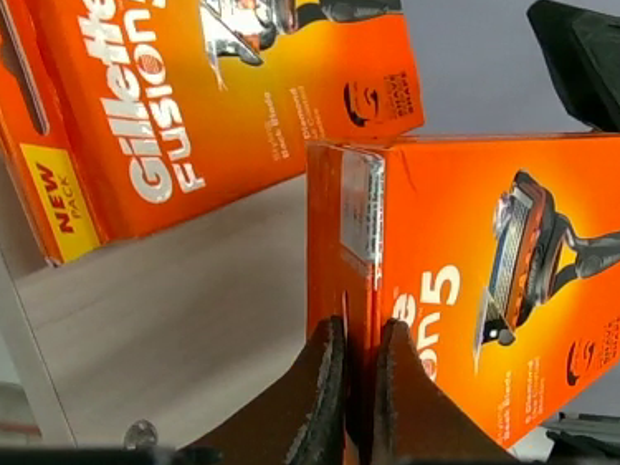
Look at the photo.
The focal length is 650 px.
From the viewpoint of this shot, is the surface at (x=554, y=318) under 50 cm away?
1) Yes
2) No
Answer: 1
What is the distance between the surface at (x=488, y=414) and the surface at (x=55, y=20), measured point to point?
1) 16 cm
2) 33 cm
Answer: 1
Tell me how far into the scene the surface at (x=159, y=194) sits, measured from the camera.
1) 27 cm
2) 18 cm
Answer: 2
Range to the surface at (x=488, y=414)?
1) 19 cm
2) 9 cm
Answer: 1
